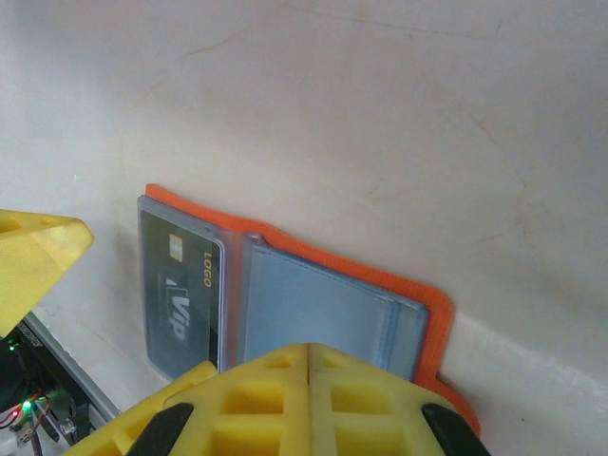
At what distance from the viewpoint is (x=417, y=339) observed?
0.11m

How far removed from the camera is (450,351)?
110mm

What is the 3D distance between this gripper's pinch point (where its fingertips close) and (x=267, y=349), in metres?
0.06

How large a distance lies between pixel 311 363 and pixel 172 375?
0.15 m

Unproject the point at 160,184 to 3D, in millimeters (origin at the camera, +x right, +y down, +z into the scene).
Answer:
(-67, -20, 176)

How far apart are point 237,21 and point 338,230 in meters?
0.08

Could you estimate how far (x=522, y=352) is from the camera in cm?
9.8

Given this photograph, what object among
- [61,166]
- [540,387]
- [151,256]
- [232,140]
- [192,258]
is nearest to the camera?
[540,387]

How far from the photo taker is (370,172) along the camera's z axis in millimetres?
112

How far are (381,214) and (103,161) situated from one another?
16.2 centimetres

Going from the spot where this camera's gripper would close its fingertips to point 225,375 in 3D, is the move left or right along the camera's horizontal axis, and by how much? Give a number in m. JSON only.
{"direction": "left", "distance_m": 0.017}

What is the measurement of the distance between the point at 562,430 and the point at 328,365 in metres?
0.07

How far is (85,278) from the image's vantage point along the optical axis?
0.825 ft

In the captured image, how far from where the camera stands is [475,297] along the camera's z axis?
102 mm

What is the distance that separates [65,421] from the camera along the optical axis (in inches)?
12.90

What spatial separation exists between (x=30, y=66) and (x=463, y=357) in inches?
10.97

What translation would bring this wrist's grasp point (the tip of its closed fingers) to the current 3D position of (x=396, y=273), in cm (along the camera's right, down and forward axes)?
(2.8, -2.0, 2.1)

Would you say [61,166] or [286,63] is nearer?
[286,63]

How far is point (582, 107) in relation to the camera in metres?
0.08

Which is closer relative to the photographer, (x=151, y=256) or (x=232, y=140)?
(x=232, y=140)

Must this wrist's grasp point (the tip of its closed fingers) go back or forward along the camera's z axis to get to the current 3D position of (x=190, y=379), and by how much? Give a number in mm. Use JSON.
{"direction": "forward", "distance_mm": 23}

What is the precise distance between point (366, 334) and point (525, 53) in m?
0.09

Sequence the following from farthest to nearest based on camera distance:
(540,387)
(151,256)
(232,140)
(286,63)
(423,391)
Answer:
(151,256), (232,140), (286,63), (540,387), (423,391)

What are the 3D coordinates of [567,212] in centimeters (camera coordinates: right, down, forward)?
(6.1, -0.4, 8.5)

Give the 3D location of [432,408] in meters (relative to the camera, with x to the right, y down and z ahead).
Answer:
(0.022, 0.030, 0.063)

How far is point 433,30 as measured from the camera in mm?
93

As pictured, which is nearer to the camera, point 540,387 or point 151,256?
point 540,387
